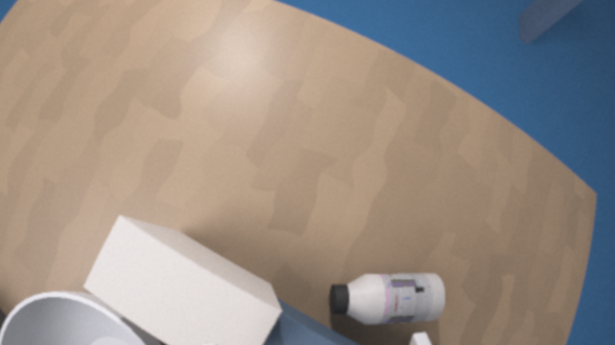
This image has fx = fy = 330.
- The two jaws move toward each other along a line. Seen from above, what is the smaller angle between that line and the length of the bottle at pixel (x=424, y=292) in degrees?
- 4°.
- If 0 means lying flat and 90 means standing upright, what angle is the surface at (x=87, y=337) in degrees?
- 33°.
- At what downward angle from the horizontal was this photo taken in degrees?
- 74°.
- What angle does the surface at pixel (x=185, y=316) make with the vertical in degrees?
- 90°.
